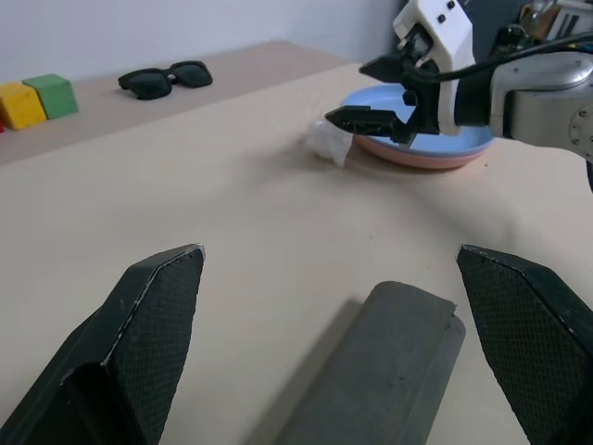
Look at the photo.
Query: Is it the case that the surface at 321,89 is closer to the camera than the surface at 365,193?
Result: No
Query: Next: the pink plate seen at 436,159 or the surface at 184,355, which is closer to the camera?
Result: The surface at 184,355
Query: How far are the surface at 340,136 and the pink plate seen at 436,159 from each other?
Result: 11 centimetres
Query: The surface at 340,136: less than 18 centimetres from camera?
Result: No
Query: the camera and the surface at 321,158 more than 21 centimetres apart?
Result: Yes
